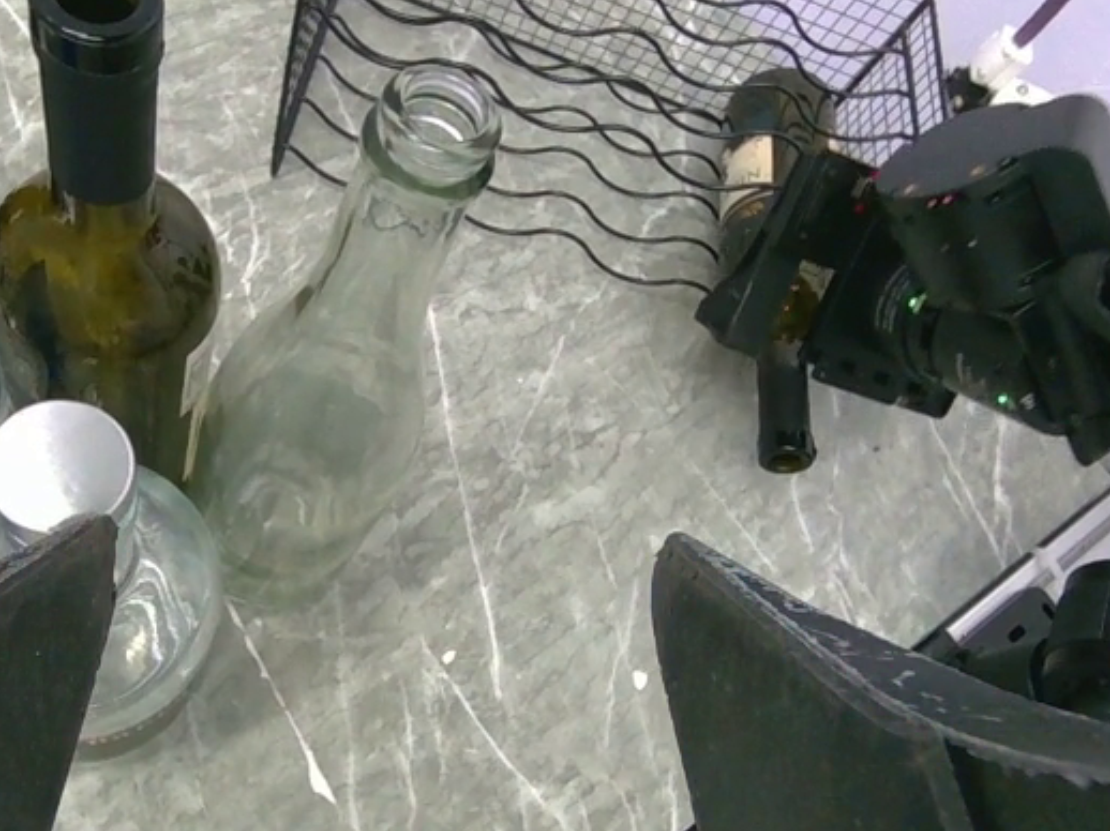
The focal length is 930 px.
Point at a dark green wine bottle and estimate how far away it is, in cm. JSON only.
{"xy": [97, 262], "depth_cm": 27.0}
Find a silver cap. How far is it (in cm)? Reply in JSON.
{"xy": [58, 472], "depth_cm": 20.9}
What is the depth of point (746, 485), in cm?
56.7
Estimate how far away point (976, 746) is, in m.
0.07
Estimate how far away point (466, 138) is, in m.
0.21
